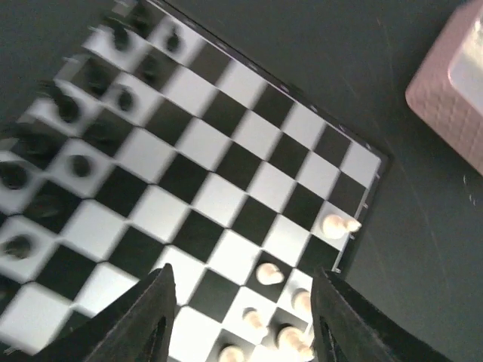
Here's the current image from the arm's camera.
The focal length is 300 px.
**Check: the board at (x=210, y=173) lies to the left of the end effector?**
yes

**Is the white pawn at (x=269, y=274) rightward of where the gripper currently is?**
yes

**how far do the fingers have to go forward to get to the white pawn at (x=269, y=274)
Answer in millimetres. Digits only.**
101

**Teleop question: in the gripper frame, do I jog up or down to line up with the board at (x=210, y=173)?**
down

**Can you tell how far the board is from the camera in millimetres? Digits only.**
226

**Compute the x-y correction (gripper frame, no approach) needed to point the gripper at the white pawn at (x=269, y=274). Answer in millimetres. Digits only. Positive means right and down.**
[18, 89]

